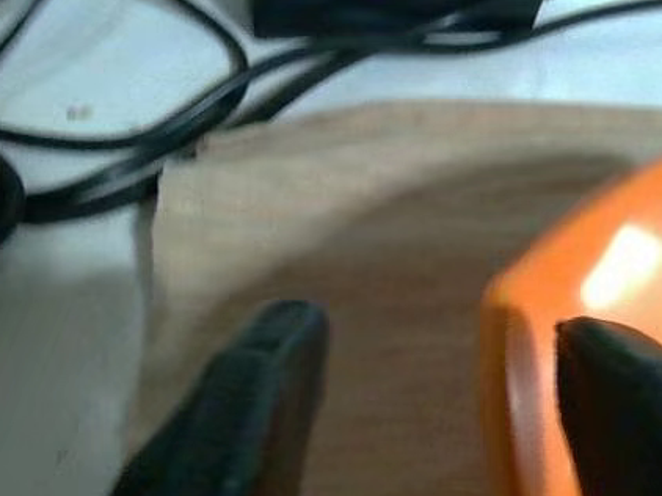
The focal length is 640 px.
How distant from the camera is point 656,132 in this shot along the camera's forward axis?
0.247 meters

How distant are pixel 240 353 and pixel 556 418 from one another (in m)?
0.056

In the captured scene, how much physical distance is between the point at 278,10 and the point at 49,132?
0.105 metres

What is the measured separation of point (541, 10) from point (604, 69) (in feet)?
0.153

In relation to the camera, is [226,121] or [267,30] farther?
[267,30]

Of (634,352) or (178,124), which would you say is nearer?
(634,352)

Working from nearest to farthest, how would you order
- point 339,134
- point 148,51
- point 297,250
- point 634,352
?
point 634,352 < point 297,250 < point 339,134 < point 148,51

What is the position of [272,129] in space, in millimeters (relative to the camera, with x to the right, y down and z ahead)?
(-20, -41, 223)

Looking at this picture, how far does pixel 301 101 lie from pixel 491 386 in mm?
171

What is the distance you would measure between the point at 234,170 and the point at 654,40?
226 mm

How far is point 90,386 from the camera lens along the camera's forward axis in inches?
6.78

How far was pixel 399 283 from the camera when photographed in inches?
7.56

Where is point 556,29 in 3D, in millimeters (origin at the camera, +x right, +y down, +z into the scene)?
(108, -105, 300)

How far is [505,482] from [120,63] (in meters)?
0.225

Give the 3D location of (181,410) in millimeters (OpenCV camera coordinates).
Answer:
(-17, 18, 72)

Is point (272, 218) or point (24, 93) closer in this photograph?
point (272, 218)

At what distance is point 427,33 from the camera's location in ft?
0.922

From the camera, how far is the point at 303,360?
8.7 centimetres

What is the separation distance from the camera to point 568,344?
0.307ft

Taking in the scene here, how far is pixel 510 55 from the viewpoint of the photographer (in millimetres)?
287

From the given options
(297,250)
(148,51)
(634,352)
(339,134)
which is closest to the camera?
(634,352)

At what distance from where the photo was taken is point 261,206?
20.1cm

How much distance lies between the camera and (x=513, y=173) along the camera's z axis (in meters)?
0.230
